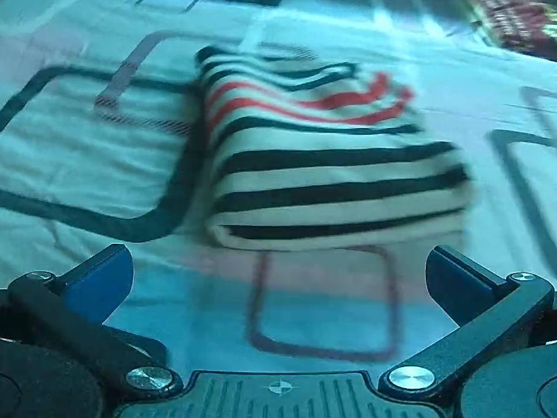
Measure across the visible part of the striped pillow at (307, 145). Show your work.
True span ≈ 20.1 cm
Endpoints: (209, 151), (430, 138)
Span in the image = √((430 − 209)² + (151 − 138)²) = 221 px
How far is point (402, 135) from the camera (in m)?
0.41
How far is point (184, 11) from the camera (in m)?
0.75
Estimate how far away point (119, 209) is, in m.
0.38
